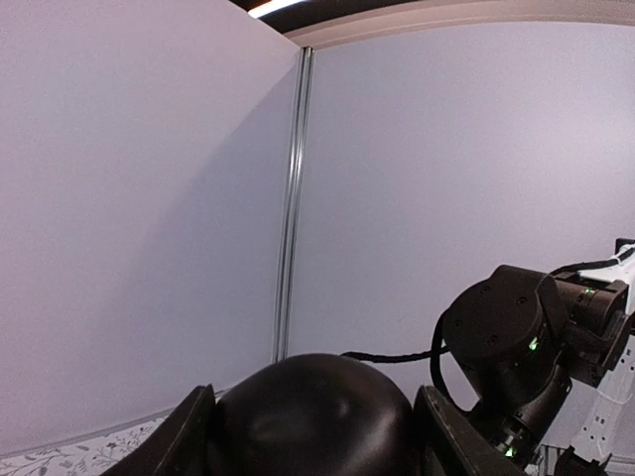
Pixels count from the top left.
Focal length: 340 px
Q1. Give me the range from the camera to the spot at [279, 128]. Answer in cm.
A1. 86.6

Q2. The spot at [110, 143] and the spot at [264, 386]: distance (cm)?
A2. 58.3

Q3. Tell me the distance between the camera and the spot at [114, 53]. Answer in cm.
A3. 47.7

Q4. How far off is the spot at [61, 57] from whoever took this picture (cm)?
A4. 39.9

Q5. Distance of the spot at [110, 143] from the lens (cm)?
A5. 51.0

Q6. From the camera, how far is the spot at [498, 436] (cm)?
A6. 15.9

